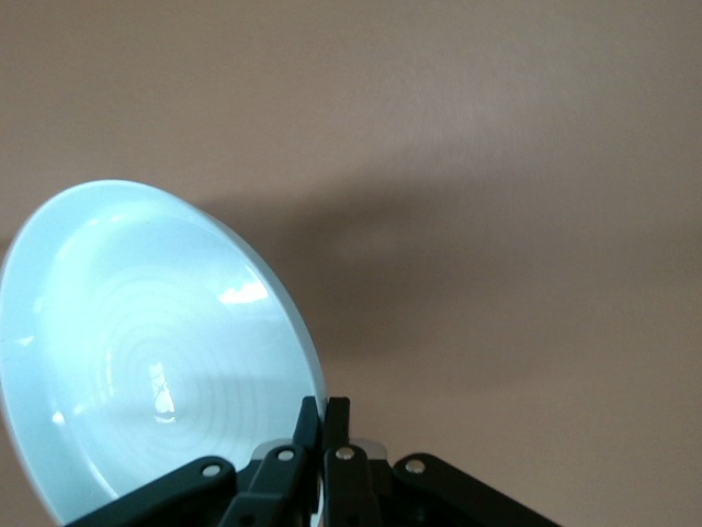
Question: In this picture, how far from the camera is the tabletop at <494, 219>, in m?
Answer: About 0.306 m from the camera.

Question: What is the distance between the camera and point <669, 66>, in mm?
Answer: About 271 mm from the camera.

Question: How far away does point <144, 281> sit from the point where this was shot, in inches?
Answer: Its depth is about 7.4 in.

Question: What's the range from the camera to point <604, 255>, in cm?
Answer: Point <604, 255> sits about 30.3 cm away.

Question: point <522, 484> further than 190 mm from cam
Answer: yes

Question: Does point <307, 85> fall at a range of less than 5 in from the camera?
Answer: no

